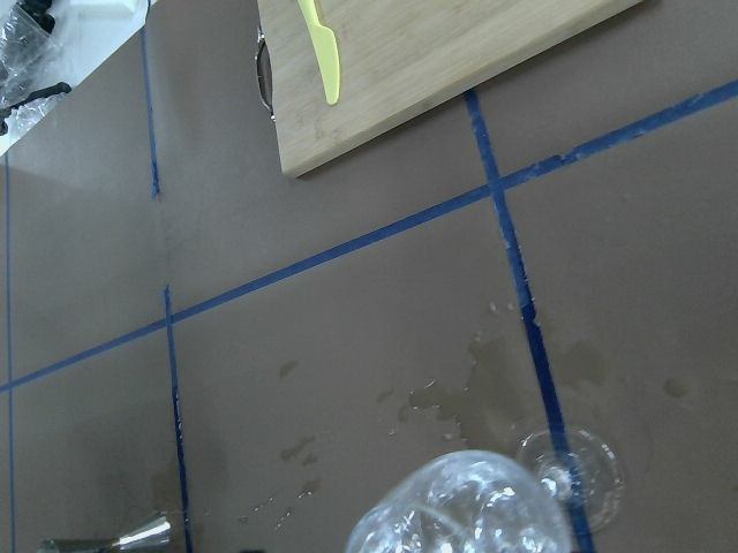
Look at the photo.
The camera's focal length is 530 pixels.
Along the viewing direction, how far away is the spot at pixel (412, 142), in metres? 0.444 m
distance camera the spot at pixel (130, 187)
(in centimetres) 68.1 cm
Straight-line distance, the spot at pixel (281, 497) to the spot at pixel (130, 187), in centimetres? 43.4 cm
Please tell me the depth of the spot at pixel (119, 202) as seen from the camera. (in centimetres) 69.4 cm
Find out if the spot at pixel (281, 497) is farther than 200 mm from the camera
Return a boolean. true
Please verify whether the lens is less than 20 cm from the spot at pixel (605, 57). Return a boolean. false
